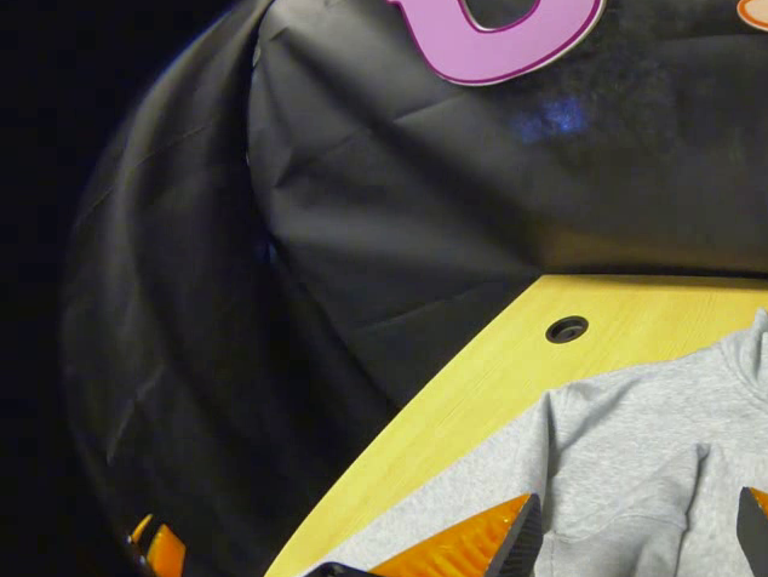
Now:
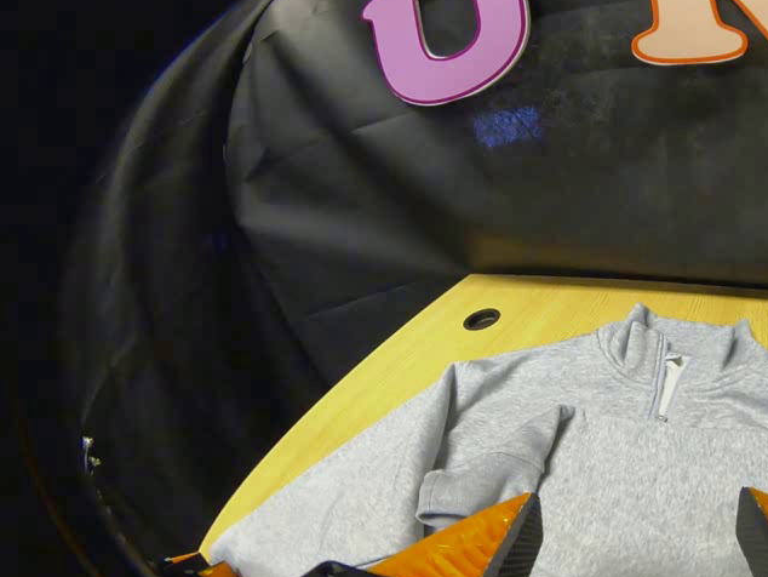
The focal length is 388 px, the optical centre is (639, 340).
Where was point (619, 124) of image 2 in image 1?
[722, 98]
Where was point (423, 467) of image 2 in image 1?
hidden
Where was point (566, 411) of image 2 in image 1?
[702, 451]
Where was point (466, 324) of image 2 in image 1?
[549, 335]
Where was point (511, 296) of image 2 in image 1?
[597, 300]
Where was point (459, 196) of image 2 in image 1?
[530, 189]
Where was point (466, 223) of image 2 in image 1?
[538, 218]
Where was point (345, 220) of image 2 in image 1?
[395, 222]
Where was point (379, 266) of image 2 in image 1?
[439, 271]
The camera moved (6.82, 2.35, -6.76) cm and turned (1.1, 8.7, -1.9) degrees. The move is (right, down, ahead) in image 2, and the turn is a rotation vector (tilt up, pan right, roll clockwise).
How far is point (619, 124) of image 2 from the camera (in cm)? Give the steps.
Same point in image 1: (722, 98)
Lens distortion: too large to triangulate
Depth ~ 40.1 cm
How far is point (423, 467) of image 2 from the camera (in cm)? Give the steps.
Same point in image 1: hidden, so can't triangulate
Depth ~ 27.0 cm
